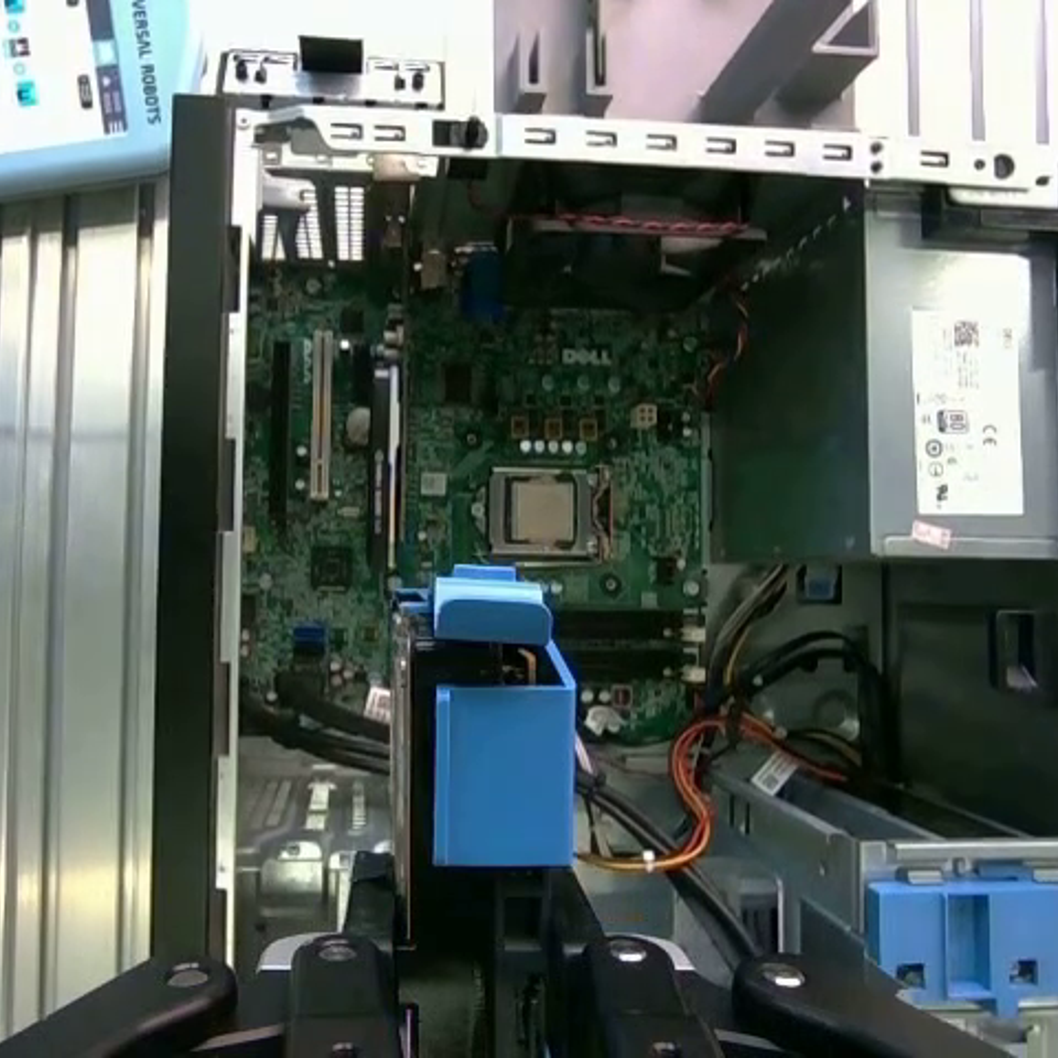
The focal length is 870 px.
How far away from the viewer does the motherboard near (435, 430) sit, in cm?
45.7

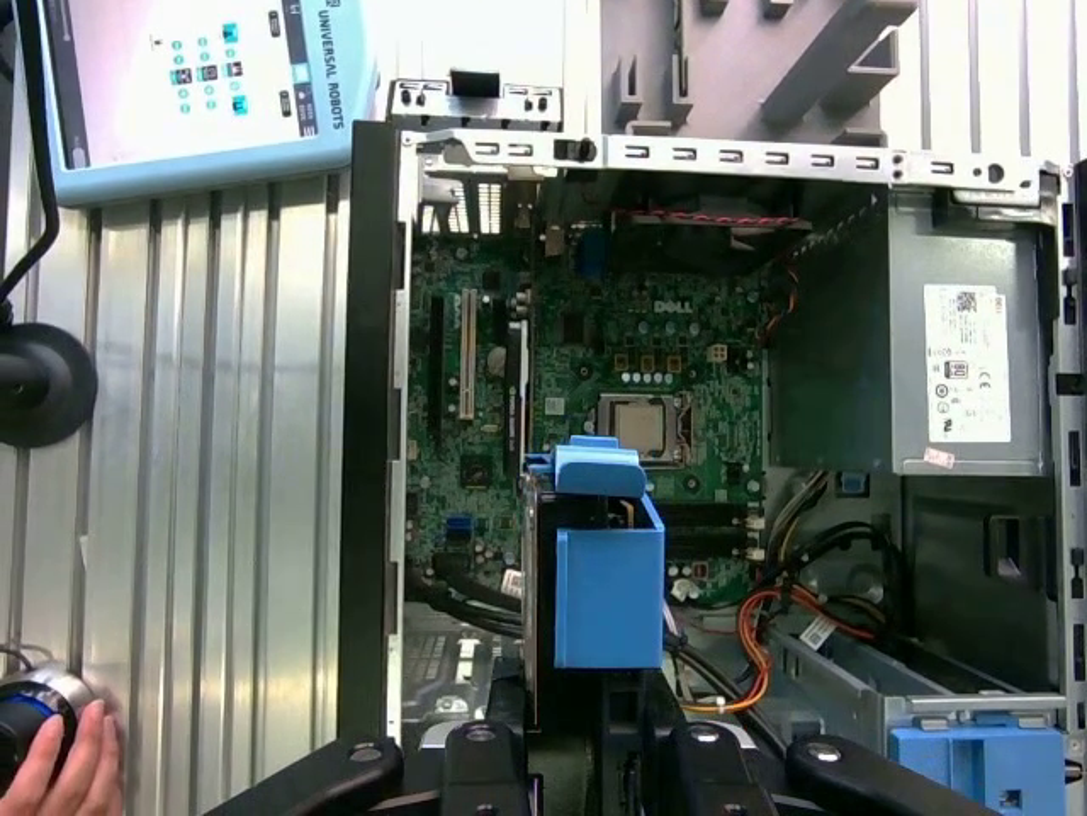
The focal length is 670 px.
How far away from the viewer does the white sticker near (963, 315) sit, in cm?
32.9

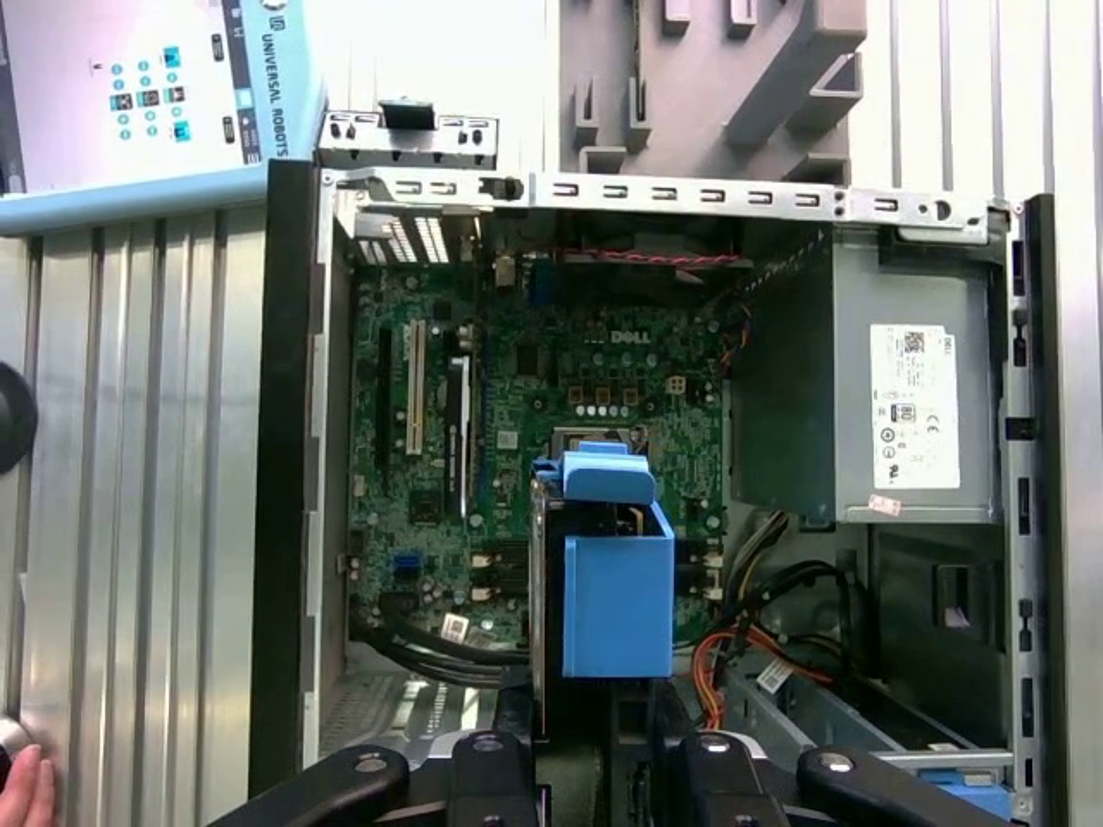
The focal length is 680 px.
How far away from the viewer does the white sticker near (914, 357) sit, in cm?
32.3

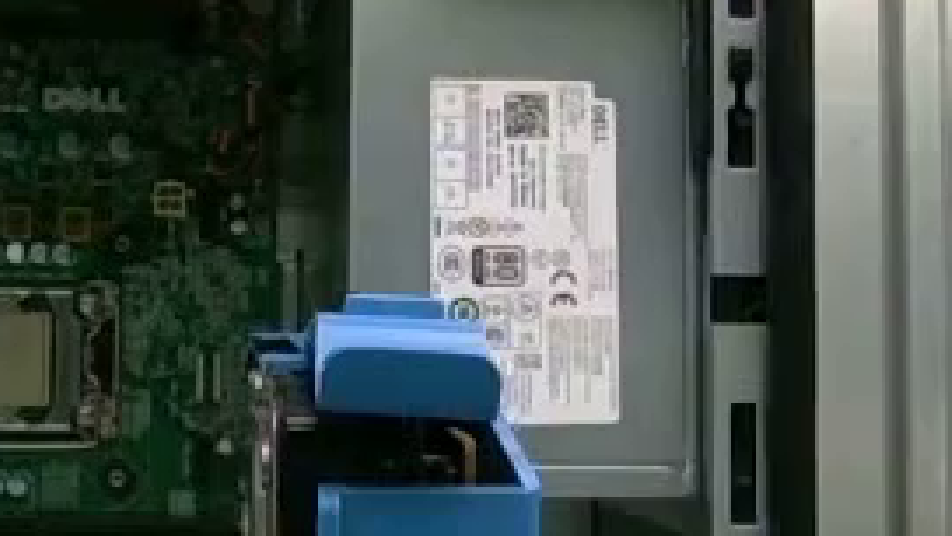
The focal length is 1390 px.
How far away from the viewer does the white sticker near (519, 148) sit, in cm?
31.3

